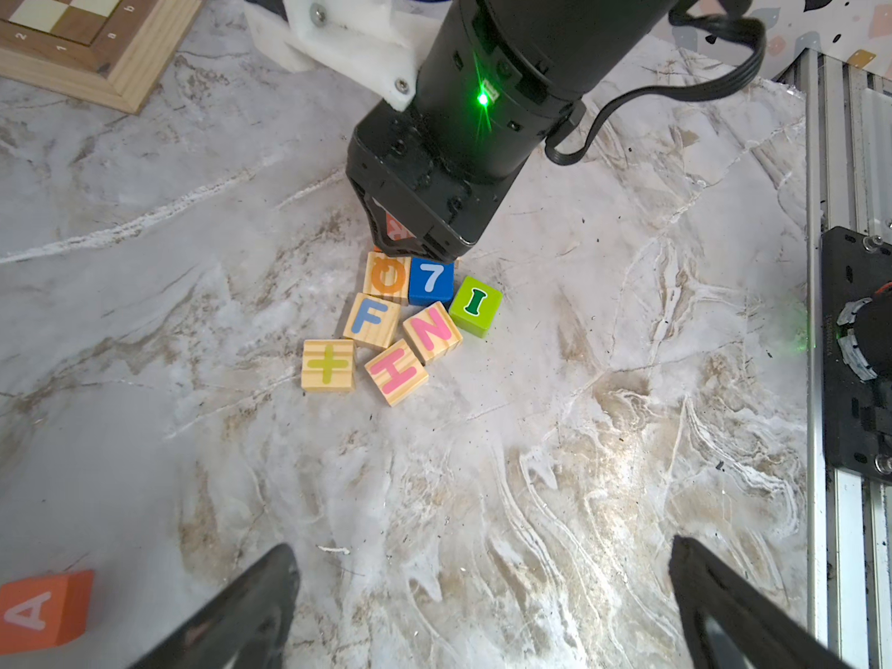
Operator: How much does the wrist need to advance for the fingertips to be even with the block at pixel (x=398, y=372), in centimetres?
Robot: 14.4 cm
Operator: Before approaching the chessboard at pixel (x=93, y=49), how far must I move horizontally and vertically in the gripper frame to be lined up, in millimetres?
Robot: 259 mm to the left, 141 mm up
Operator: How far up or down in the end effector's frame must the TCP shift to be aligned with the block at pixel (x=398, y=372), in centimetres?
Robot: 3.3 cm down
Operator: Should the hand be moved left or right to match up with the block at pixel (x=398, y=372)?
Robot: Left
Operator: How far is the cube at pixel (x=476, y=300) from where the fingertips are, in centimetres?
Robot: 17.8 cm
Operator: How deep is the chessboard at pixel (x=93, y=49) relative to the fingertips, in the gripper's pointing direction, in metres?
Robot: 0.243 m
